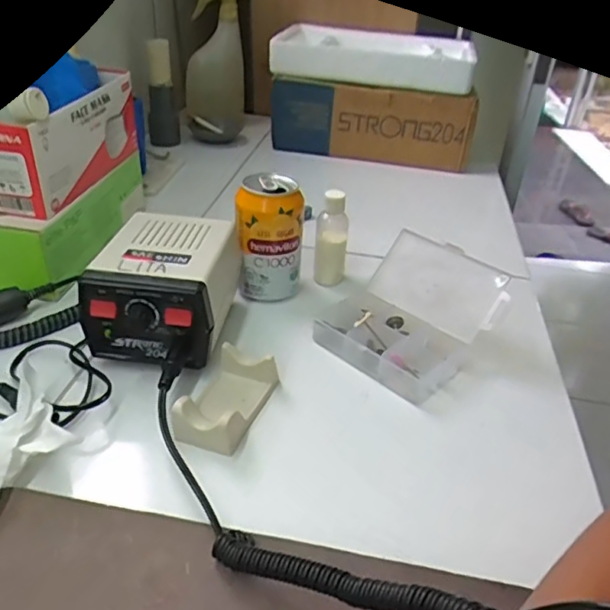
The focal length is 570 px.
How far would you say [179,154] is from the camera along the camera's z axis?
2.815 feet

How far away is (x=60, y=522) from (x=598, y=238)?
2578 millimetres

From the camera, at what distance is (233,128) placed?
93.3 cm

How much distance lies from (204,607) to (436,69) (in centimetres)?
75.7

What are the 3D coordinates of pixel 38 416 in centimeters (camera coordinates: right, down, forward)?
(-17.7, 7.4, 37.9)

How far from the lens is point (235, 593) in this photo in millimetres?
320

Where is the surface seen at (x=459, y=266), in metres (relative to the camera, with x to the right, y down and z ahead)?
(0.138, -0.034, 0.510)

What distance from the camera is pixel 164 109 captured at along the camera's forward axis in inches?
34.35

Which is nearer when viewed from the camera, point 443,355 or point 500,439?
point 500,439

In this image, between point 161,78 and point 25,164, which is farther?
point 161,78

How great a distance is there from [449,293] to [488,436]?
5.21 inches

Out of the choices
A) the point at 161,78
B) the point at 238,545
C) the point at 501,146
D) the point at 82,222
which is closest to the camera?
the point at 238,545

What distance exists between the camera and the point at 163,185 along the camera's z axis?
776 mm

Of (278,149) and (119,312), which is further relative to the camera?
(278,149)

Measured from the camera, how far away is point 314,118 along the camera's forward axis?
0.84 metres

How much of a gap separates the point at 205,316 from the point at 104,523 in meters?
0.16

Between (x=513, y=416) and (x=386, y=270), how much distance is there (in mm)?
182

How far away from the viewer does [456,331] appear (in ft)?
1.61

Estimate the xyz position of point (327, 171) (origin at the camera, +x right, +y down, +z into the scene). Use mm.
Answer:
(35, -207, 886)

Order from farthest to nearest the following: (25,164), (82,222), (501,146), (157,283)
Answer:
(501,146) > (82,222) > (25,164) > (157,283)

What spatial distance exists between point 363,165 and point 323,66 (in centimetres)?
17.6

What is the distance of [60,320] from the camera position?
0.51 meters

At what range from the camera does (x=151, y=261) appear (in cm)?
44.7
